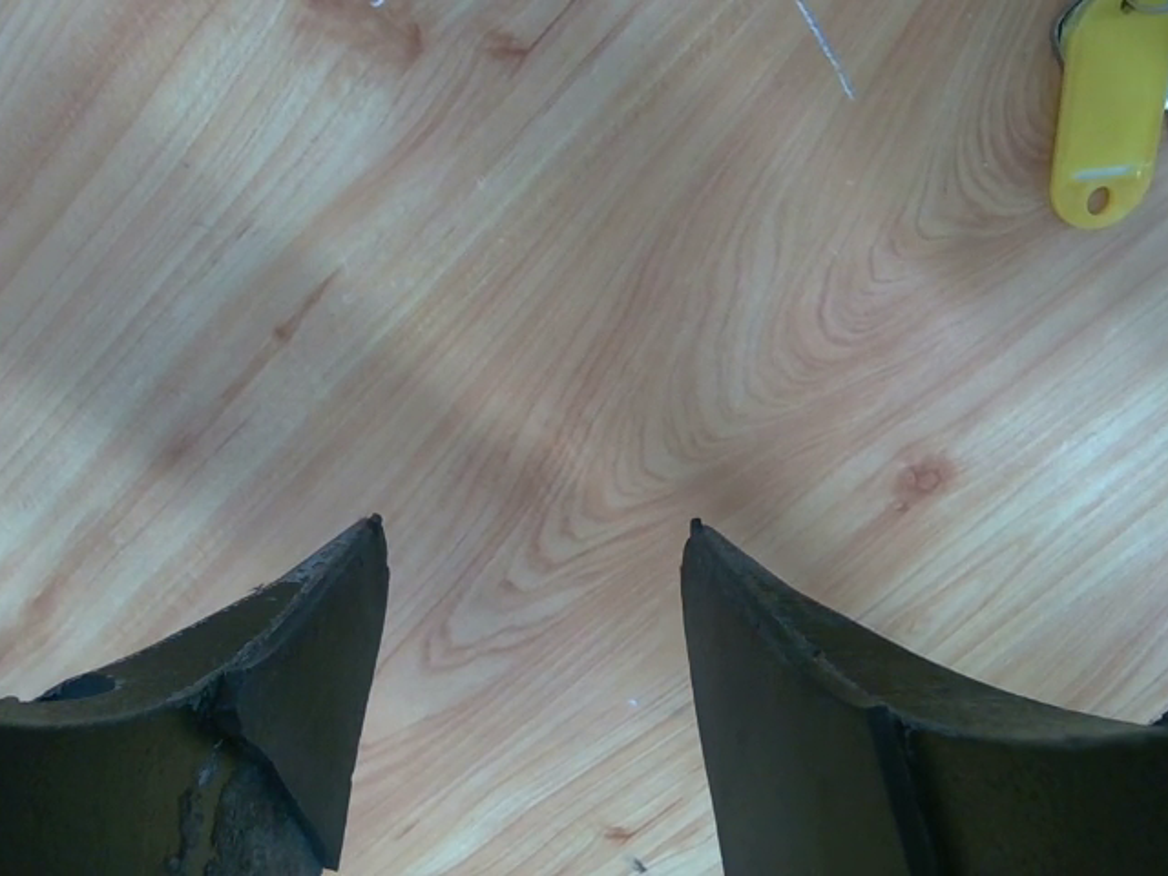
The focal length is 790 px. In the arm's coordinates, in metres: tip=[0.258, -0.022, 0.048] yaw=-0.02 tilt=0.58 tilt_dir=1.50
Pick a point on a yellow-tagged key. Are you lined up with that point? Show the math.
Yellow-tagged key: pixel (1115, 41)
Where the gripper would land: (528, 463)
Offset right in the picture: about 0.120 m
Offset up in the picture: about 0.095 m
Picture right, in the arm's axes = (cos(yaw), sin(yaw)) = (cos(-0.02), sin(-0.02)) = (1.000, -0.020)
Picture up, in the arm's axes = (-sin(yaw), cos(yaw)) = (0.020, 1.000)
Move = offset right * picture right + offset up * picture up = 0.120 * (1.000, -0.020) + 0.095 * (0.020, 1.000) = (0.122, 0.093) m
Target = tip + move = (0.258, -0.022) + (0.122, 0.093) = (0.380, 0.071) m
Length of the move = sqrt(0.122^2 + 0.093^2) = 0.153 m
Lined up (within 0.02 m)? 0.153 >= 0.02, so no
